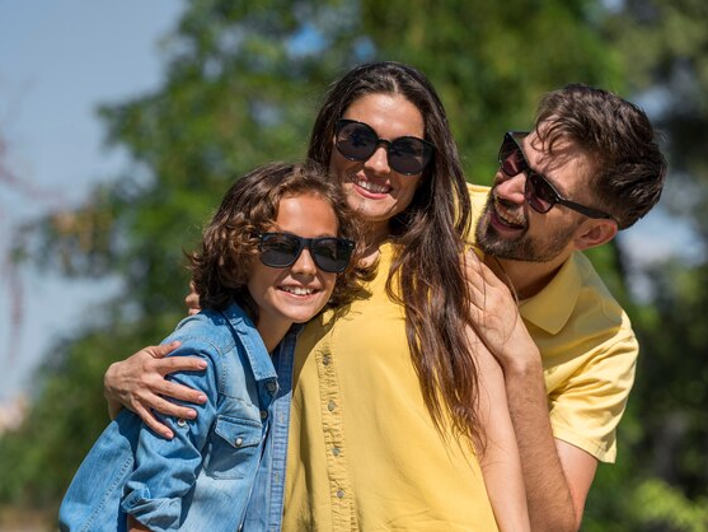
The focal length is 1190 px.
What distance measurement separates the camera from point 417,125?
2799mm

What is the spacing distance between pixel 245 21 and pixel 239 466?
298 inches

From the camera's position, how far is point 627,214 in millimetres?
3028

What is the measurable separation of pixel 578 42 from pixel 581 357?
7.60 m

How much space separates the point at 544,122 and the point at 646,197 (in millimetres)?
324

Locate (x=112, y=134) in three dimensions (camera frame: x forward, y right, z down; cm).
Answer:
(950, -192, -105)

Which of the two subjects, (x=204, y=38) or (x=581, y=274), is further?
(x=204, y=38)

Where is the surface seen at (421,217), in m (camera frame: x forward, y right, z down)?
(2.84, 0.16, -0.12)

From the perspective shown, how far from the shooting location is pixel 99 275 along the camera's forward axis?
371 inches

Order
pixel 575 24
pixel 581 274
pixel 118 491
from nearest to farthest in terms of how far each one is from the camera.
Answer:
pixel 118 491 < pixel 581 274 < pixel 575 24

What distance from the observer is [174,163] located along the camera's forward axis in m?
8.89

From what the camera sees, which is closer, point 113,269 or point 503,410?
point 503,410

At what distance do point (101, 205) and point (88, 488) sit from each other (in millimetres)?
6807

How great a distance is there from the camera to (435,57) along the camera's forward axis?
973cm

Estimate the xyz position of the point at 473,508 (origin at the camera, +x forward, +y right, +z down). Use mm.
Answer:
(2546, 255, 517)

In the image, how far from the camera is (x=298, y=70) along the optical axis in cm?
962

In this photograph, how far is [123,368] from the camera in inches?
104

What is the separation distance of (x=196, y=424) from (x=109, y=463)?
0.71 ft

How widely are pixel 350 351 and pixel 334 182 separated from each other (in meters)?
0.41

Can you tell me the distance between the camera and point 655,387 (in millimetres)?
19570

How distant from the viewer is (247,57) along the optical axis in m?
9.45

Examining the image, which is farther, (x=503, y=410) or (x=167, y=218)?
(x=167, y=218)

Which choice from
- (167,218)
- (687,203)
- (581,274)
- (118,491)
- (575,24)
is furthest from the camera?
(687,203)
